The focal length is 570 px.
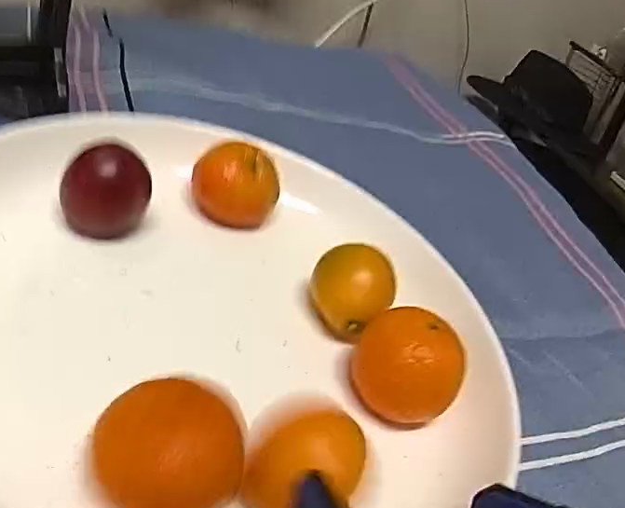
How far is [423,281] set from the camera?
0.909 feet

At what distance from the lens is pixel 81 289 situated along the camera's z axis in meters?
0.211

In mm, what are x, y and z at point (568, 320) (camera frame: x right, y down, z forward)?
(175, 36, 357)

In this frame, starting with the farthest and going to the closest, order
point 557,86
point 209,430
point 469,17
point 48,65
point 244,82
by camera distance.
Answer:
point 469,17
point 557,86
point 244,82
point 48,65
point 209,430

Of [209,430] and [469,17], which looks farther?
[469,17]

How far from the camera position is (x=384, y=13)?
112.4 centimetres

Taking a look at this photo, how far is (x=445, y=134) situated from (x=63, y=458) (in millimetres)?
458

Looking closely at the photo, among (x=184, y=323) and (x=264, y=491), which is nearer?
(x=264, y=491)

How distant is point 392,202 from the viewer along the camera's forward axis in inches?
15.06

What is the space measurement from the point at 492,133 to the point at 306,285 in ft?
1.240

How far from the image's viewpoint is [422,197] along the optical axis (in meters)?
0.407

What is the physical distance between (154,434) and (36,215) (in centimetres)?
13.9

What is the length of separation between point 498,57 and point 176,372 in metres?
1.327

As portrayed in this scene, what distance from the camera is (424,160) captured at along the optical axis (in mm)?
460

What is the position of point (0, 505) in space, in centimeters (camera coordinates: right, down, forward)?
(-8.3, 6.9, 12.8)

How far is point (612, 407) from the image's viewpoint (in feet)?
1.000

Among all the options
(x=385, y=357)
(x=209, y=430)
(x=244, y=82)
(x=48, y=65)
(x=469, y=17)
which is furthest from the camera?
(x=469, y=17)

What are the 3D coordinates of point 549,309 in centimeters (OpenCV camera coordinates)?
(15.9, 3.0, 35.6)

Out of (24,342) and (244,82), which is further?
(244,82)

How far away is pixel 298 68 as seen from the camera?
0.531 m

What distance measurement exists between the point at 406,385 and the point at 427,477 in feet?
0.118

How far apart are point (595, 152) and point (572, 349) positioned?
97.5cm

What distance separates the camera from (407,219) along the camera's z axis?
373 millimetres
